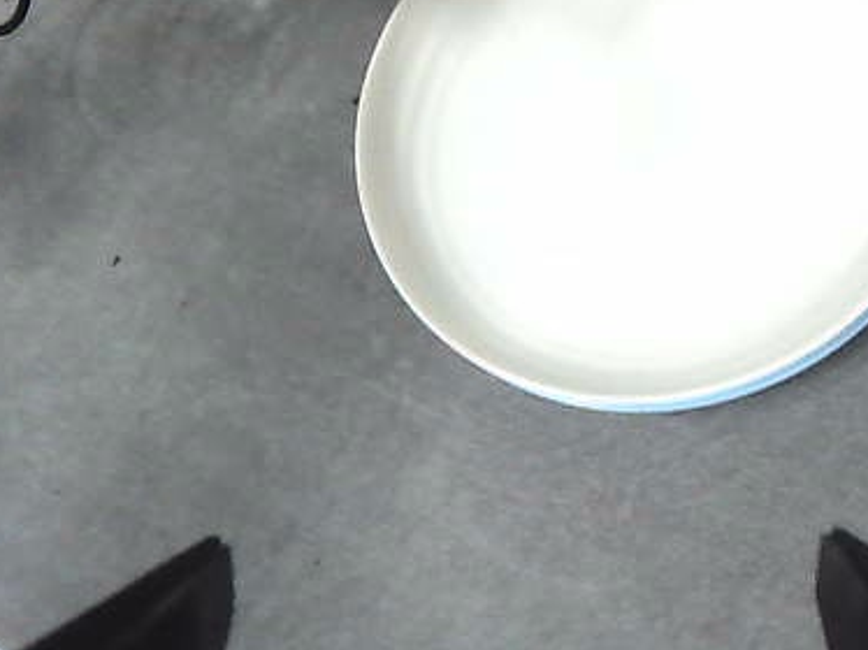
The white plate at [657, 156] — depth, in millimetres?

approx. 378mm

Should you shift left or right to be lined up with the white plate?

right

